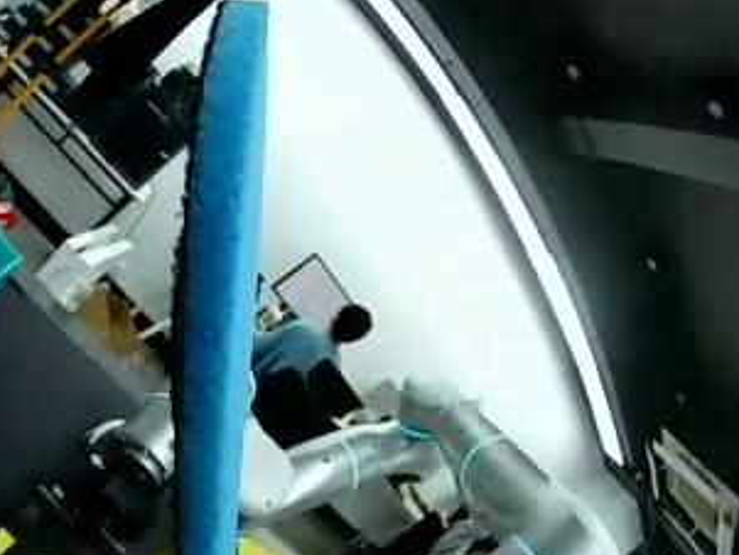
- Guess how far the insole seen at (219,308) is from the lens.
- roughly 0.2ft
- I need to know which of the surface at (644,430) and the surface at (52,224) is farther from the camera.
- the surface at (644,430)
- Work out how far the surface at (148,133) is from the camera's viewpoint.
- roughly 8.1ft
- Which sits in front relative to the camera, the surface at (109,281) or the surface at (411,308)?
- the surface at (109,281)
